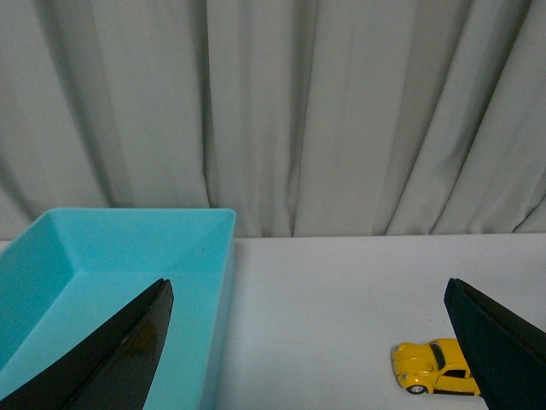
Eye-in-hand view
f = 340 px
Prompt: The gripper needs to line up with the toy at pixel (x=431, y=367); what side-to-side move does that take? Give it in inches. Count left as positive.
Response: -5.6

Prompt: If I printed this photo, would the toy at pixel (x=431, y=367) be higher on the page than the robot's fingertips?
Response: no

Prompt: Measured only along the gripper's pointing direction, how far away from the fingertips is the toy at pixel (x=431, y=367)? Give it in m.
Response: 0.125

